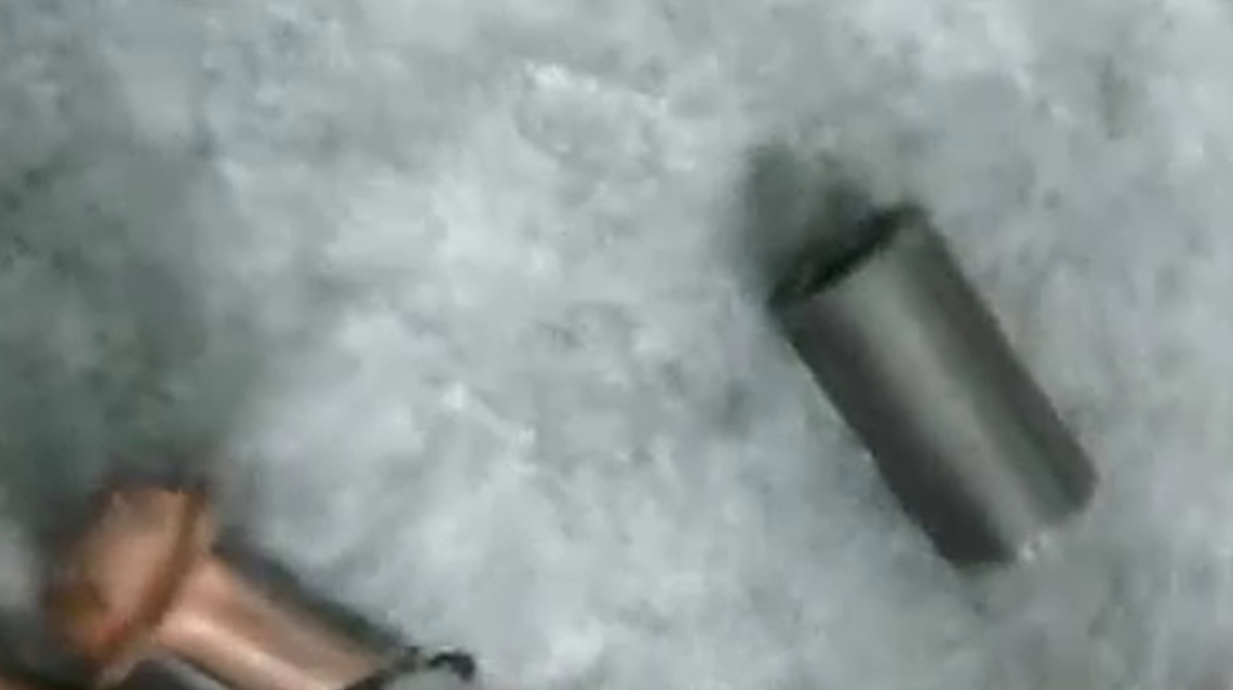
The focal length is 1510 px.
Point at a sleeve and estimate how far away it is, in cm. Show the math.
Pixel: (934, 385)
Opposite edges: (814, 213), (1034, 540)
Size in pixels = √((1034 - 814)² + (540 - 213)²) = 394 px
Actual size ≈ 3.9 cm
Depth = focal length × actual size / size in pixels = 1510 × 3.9 / 394 = 14.9 cm
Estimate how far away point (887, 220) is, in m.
0.15
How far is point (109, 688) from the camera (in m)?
0.14
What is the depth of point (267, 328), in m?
0.14
